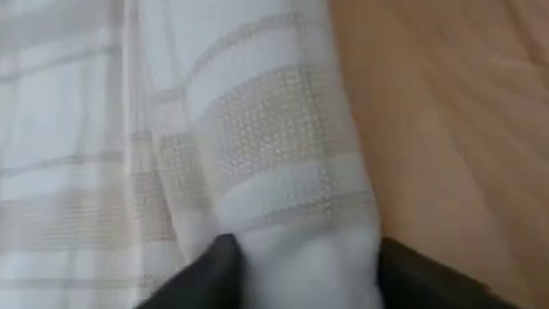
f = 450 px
Of the spot at pixel column 133, row 10 and the spot at pixel column 430, row 161, the more remote from the camera is the spot at pixel column 133, row 10.
The camera sees the spot at pixel column 533, row 128 at a depth of 106mm.
From the lens, the spot at pixel column 380, row 15 is about 130mm away.
From where the picture was taken, the spot at pixel column 340, row 133 is about 108mm away.
The distance from the spot at pixel column 50, row 290 to the spot at pixel column 133, row 10 is 94mm.
Of the spot at pixel column 50, row 290 and the spot at pixel column 13, row 133, the one nearer the lens is the spot at pixel column 50, row 290.
The distance from the spot at pixel column 533, row 128 to the spot at pixel column 430, row 161 is 24mm.
